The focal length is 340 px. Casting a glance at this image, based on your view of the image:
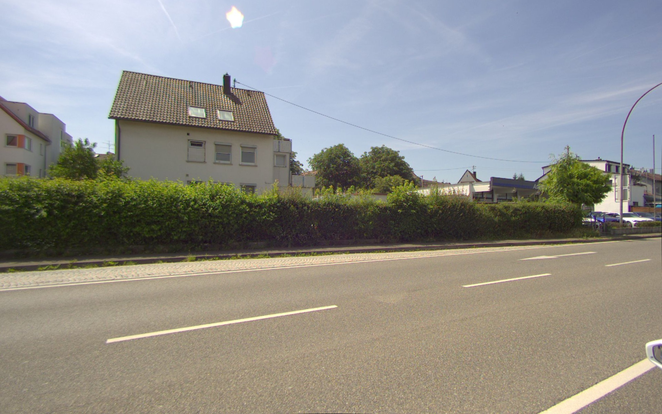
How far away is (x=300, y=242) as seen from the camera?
13.6 m

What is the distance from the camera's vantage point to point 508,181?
3193 cm

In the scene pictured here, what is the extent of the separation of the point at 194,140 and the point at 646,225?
3364 centimetres

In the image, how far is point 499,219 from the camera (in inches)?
682

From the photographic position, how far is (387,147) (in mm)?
57187

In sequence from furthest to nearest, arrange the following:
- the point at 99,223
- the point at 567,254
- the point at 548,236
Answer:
the point at 548,236
the point at 567,254
the point at 99,223

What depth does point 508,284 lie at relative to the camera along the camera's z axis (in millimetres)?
6890

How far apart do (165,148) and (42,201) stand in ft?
47.1

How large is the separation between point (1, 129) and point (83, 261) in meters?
37.2

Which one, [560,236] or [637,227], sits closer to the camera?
[560,236]

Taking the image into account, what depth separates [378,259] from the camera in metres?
10.0

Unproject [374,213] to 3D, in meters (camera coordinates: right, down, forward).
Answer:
(1.81, 0.15, 15.01)

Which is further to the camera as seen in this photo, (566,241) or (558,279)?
(566,241)

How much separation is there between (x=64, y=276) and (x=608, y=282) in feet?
37.8

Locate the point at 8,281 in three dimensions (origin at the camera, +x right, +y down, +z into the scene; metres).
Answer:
(-6.57, 1.40, 6.87)

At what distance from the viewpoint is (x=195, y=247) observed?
1200cm

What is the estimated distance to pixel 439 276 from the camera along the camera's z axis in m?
7.68

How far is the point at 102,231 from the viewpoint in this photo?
11036 millimetres

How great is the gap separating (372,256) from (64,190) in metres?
9.77

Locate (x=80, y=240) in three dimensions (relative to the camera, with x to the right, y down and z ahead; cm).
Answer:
(-805, 96, 1078)

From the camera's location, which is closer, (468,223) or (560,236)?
(468,223)

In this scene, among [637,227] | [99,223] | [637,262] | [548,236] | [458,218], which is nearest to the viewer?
[637,262]

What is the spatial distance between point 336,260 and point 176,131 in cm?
1920
